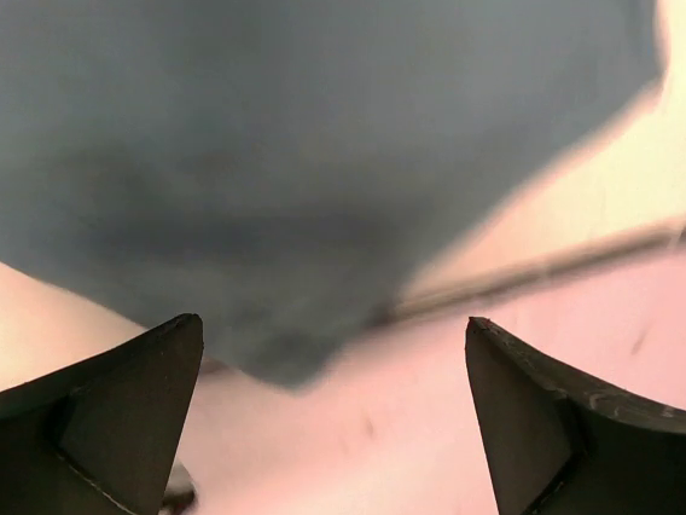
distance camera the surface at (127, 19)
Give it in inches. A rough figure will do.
I'd say 4 inches.
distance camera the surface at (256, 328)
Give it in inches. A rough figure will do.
I'd say 7 inches.
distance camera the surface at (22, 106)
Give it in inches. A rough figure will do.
I'd say 5 inches.
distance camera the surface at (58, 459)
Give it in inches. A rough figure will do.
I'd say 3 inches.
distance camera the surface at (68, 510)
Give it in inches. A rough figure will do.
I'd say 3 inches.
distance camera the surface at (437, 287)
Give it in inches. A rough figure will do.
I'd say 8 inches.
